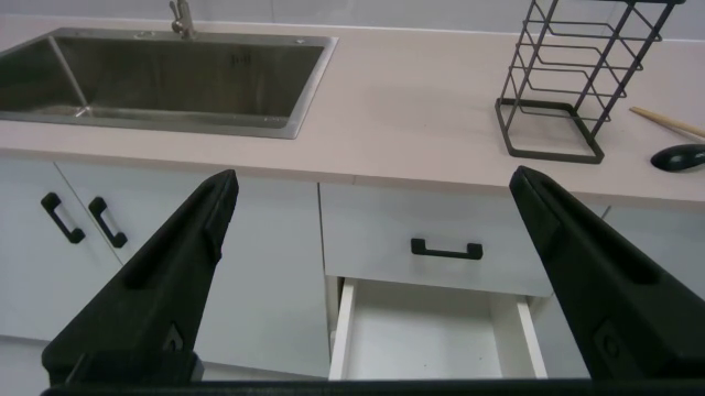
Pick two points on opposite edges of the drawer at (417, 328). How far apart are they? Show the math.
Physical size: about 32.2 cm
Opposite edges: (337, 328), (533, 328)
Apparent size = 533 - 337 = 196 px
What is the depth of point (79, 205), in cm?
56.3
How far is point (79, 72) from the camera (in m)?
0.884
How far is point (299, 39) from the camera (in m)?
0.822
